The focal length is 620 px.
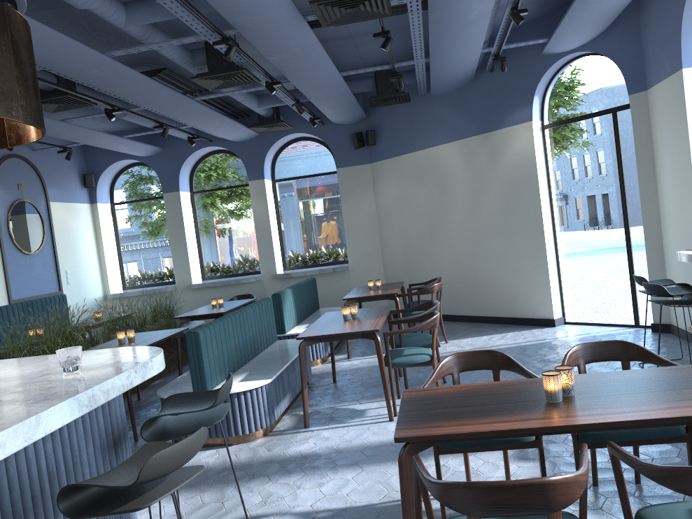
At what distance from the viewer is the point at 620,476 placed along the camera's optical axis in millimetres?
2169

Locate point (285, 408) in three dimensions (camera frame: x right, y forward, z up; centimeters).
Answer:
(-53, 549, -132)

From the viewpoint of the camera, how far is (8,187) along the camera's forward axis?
362 inches

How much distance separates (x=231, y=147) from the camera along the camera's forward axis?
11.0 m

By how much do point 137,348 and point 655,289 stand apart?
3.93m

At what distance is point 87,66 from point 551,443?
507cm

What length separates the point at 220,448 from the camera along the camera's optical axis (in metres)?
4.90

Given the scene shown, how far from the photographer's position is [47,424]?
207cm

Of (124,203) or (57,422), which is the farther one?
(124,203)

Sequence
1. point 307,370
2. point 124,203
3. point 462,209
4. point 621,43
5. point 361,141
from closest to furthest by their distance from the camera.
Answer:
1. point 307,370
2. point 621,43
3. point 462,209
4. point 361,141
5. point 124,203

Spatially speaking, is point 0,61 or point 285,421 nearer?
point 0,61

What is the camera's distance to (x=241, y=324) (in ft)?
19.2

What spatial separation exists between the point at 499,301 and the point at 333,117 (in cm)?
386

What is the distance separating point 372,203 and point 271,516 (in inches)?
299

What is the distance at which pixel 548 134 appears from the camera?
8065mm

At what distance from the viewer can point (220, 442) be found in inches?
194

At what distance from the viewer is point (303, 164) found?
11317 millimetres

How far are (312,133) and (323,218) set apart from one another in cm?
156

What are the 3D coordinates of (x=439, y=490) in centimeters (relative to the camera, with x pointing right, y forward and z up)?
(29, 194, -72)

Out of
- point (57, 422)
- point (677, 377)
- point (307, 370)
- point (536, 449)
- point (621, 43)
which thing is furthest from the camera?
point (621, 43)

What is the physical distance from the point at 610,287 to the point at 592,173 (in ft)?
4.66

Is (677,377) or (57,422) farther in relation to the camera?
(677,377)

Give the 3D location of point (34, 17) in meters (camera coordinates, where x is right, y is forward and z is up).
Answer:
(-2.88, 5.74, 2.24)
